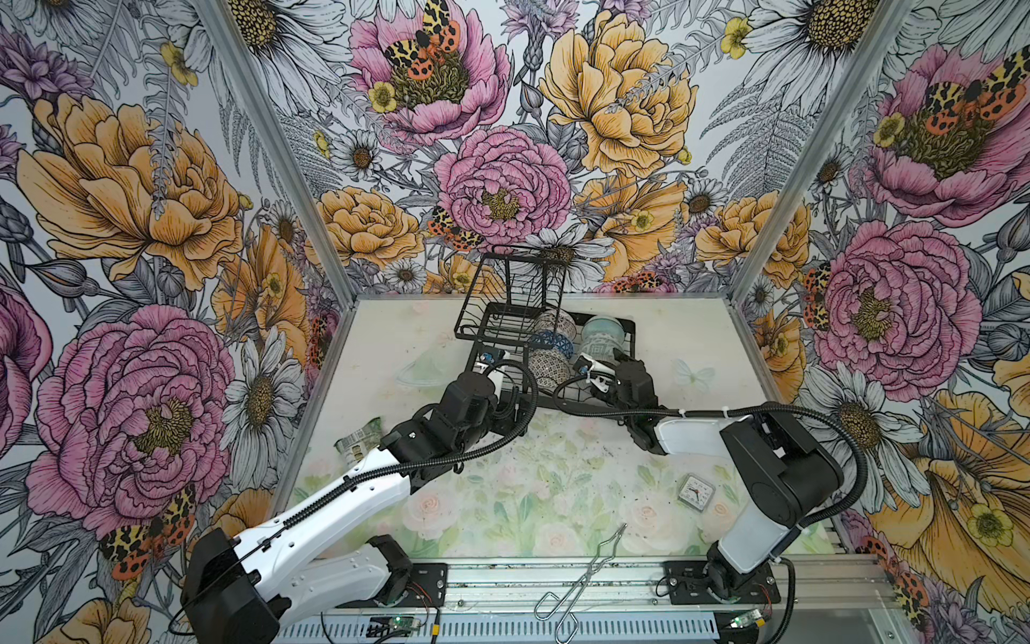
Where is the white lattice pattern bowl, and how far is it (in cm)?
(560, 322), 111.8 cm
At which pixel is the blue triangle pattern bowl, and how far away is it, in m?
(561, 344), 1.071 m
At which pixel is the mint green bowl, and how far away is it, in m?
(602, 326), 1.070 m
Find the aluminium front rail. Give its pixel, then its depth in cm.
(632, 602), 74.7 cm
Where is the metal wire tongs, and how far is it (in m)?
(550, 606), 0.735 m
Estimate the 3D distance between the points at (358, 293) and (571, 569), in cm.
97.4
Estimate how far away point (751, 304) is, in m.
1.21
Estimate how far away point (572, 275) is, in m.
1.23
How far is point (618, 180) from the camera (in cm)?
99.7
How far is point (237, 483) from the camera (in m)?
0.80
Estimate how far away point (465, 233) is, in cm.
111.1
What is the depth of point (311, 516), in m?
0.45
